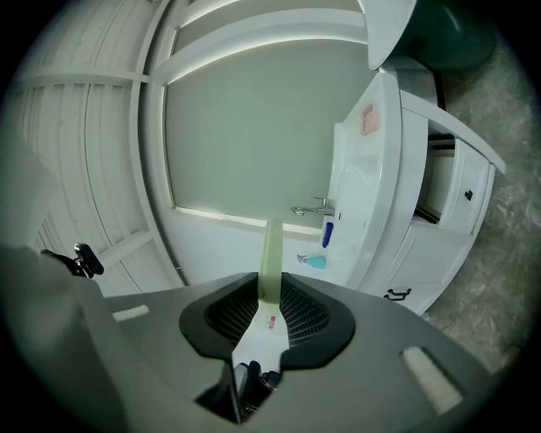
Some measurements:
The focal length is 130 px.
The depth at the spot at pixel (173, 153) is 115.4 cm.
Between the spot at pixel (166, 128) and the spot at pixel (327, 100), the object deeper in the scene is the spot at pixel (166, 128).
Looking through the camera, the spot at pixel (303, 131) is about 77.8 cm away.
The depth offset of the spot at pixel (232, 161) relative to the spot at pixel (294, 112) is 26.3 cm.
